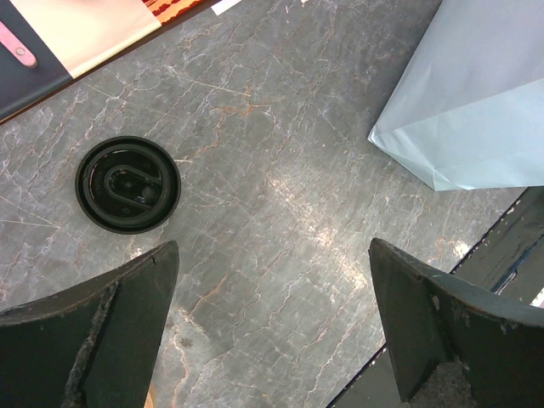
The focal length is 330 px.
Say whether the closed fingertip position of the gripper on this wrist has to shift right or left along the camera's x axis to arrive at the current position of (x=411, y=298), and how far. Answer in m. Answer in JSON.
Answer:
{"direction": "right", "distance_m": 0.044}

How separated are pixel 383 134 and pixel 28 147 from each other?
1.081 ft

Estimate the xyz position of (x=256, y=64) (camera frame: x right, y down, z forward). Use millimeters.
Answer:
(-21, -144, 339)

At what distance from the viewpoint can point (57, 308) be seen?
0.076 metres

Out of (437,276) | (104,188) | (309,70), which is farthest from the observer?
(309,70)

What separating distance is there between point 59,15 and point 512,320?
0.376m

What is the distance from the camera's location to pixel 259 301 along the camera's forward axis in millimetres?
339

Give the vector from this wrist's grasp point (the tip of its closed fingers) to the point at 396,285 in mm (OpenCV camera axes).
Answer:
(43, 9, -33)

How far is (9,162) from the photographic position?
28.1 cm

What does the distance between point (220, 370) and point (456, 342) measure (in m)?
0.299

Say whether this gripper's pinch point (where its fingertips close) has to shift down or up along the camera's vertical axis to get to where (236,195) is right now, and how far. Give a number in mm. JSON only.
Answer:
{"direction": "up", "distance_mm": 28}

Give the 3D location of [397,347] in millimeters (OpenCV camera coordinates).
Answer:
(42, 50, 116)

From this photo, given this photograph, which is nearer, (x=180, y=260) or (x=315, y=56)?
(x=180, y=260)

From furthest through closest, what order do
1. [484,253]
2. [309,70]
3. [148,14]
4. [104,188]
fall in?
[484,253], [309,70], [148,14], [104,188]

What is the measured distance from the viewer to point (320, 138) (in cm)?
35.8

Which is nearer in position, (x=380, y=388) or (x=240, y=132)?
(x=240, y=132)

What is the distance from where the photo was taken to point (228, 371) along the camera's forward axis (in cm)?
33.0

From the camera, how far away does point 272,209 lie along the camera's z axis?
1.125 ft

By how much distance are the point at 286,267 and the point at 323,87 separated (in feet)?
0.641

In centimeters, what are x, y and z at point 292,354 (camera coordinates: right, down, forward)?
(1.7, 15.6, 34.8)

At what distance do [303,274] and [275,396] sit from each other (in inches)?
5.09

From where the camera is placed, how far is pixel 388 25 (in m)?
0.381

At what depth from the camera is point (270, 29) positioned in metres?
0.343

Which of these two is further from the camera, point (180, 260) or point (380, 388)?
point (380, 388)

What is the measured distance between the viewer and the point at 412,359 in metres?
0.103

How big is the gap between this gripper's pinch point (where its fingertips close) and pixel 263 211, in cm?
19.2

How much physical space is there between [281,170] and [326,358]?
20.8 cm
